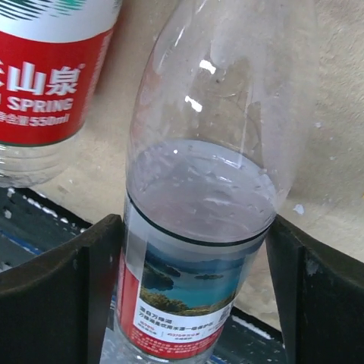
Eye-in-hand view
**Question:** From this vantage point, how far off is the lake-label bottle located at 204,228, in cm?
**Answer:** The lake-label bottle located at 204,228 sits about 11.0 cm away.

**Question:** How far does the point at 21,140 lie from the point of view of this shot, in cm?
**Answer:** Estimated at 12.9 cm.

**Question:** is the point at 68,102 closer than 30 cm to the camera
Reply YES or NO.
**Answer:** YES

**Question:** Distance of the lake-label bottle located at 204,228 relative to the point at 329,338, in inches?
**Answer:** Somewhere around 2.0 in.

